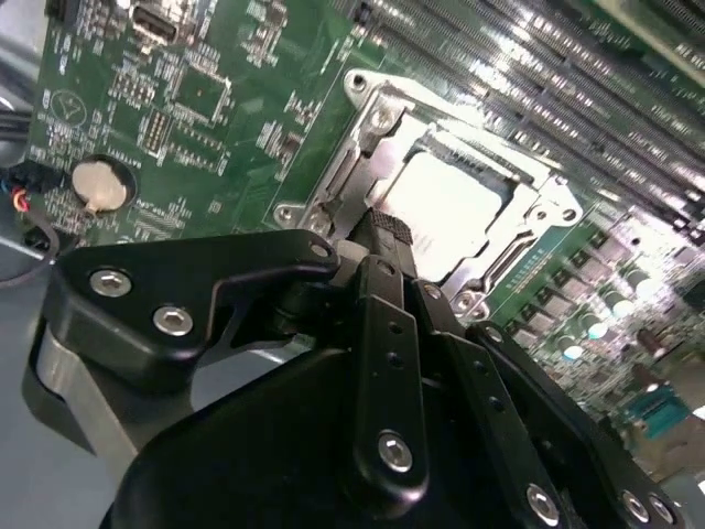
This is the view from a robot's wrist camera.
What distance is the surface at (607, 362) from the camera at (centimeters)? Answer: The camera is 20.9 centimeters from the surface at (607, 362).
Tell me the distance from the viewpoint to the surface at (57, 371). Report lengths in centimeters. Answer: It's roughly 7.3 centimeters from the lens.
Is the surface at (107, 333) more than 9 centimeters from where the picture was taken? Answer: No.
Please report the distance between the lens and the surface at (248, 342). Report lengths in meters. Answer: About 0.106 meters.
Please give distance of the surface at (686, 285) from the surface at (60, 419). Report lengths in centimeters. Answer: 22.5 centimeters
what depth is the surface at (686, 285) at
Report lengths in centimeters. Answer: Close to 18.5 centimeters.
